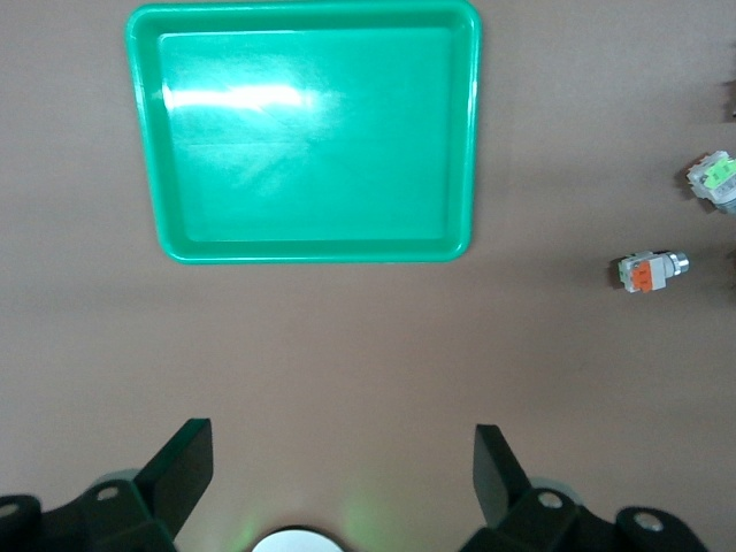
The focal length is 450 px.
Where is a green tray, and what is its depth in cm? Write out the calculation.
Pixel: (307, 127)
Endpoints: (141, 132), (473, 130)
Apparent span = sqrt((473 - 141)**2 + (132 - 130)**2) = 332 px
True span ~ 33.5 cm
Distance = focal length * true span / apparent span = 450 * 33.5 / 332 = 45.4 cm
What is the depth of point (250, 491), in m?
0.619
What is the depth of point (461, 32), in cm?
42.2
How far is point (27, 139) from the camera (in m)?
0.471
